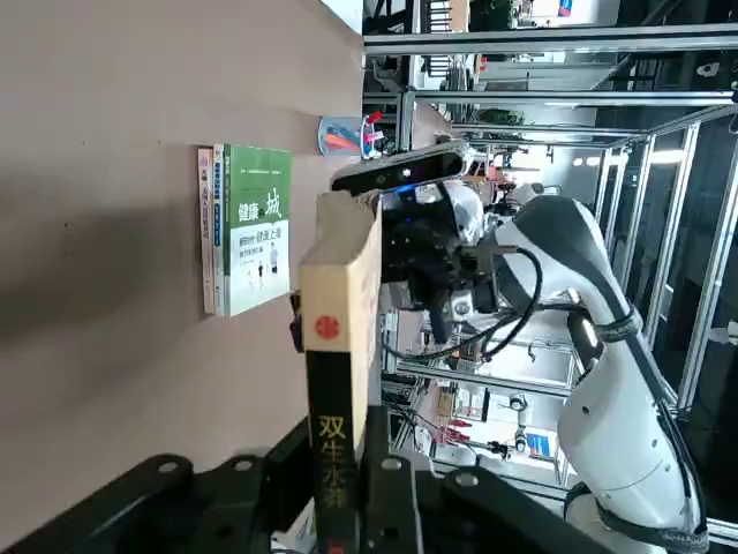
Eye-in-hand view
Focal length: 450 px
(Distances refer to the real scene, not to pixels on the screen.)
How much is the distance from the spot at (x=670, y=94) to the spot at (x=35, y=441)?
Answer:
Approx. 75.1 inches
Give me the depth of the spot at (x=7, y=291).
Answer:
Approx. 14.9 inches
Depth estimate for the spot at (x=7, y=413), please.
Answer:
Approx. 15.3 inches
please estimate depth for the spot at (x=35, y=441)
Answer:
Approx. 16.4 inches
